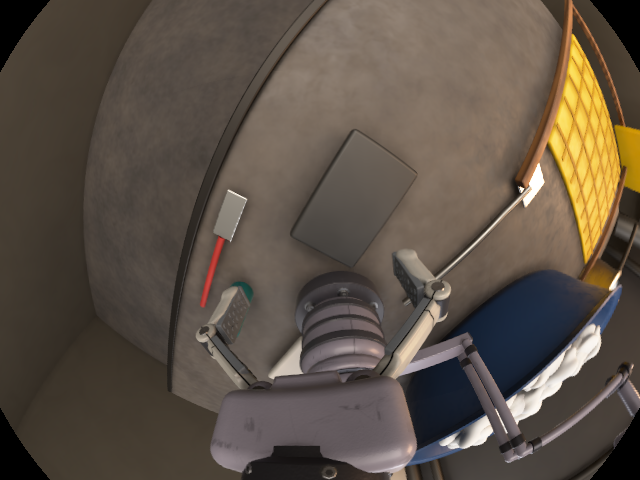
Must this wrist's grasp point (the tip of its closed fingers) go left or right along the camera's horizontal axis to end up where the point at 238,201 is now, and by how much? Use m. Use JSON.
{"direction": "left", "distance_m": 0.153}

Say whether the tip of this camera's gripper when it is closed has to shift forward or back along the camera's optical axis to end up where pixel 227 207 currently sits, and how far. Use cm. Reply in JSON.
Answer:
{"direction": "forward", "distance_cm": 26.6}

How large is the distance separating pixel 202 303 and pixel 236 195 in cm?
30.3

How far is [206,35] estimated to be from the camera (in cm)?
71.0

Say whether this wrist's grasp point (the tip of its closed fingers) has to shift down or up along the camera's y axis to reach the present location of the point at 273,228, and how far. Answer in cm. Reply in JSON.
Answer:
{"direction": "up", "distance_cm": 4.7}

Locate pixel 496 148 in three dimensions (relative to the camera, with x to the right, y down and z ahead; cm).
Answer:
(40.2, -20.9, 35.0)

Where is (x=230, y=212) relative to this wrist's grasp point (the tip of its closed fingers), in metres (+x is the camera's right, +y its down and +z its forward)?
(-0.172, -0.077, 0.270)

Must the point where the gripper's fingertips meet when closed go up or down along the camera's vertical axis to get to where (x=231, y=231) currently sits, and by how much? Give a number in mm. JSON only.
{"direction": "up", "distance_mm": 41}

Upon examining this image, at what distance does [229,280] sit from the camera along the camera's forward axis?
1.558ft

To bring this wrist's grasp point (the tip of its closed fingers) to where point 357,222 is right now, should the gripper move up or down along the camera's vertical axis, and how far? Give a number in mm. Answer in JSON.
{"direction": "up", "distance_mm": 54}

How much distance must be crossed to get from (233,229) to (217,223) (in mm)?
37

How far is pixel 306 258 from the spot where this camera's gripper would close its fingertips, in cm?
32.7

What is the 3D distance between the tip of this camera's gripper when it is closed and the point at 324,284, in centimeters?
30.9

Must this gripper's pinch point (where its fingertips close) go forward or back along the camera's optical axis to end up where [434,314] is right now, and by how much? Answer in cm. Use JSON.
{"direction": "back", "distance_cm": 5.3}

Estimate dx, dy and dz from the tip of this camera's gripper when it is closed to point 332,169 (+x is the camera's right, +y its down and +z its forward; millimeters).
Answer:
(22, -137, 210)

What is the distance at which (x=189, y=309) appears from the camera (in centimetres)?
51.7

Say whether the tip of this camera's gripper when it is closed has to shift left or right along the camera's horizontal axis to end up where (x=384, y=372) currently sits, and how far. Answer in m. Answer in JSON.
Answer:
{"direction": "right", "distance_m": 0.023}

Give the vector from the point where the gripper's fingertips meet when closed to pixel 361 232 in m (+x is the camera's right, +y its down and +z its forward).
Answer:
(0.076, -0.037, 0.255)

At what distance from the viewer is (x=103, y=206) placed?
1.084m
